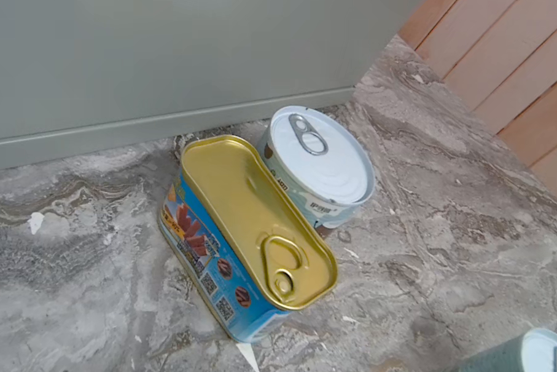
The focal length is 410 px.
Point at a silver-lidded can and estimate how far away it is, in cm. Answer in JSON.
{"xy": [315, 159], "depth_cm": 25.2}
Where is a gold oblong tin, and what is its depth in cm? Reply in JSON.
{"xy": [287, 257], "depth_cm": 21.4}
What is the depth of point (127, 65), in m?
0.224
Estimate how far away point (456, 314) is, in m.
0.321
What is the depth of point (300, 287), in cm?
20.3
